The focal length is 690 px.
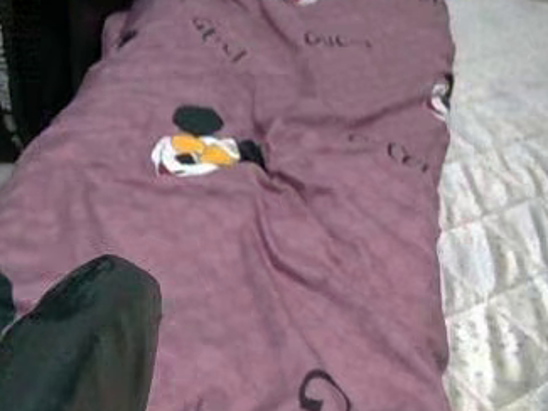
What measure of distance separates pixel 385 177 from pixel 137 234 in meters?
0.266

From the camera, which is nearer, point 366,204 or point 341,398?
point 341,398

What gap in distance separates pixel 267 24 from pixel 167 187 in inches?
15.13

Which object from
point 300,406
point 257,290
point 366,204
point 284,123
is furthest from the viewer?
point 284,123

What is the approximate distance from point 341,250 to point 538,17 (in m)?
0.845

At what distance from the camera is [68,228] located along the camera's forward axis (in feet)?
2.037

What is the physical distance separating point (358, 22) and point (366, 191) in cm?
40.6

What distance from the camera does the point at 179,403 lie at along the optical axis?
0.483 m

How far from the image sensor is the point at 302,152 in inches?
28.76

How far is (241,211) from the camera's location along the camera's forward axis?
0.664 m

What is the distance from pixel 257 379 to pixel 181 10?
0.617 metres

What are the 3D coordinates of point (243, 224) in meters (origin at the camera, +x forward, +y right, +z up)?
(0.650, -0.028, -0.020)

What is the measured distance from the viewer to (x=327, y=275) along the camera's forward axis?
23.57 inches

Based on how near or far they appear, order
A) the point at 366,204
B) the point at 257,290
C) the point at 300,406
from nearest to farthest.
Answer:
the point at 300,406
the point at 257,290
the point at 366,204

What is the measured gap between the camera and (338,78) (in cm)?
88.6

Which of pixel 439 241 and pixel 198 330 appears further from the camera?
pixel 439 241

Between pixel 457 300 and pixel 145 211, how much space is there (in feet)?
1.001

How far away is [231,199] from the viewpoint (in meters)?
0.675

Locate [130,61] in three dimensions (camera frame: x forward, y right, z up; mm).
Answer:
(872, -175, 174)

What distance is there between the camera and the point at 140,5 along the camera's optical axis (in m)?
1.066

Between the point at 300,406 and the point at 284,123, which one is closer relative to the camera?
the point at 300,406

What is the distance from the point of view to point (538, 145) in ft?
2.925

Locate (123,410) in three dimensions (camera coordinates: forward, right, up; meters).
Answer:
(0.084, -0.019, -0.026)
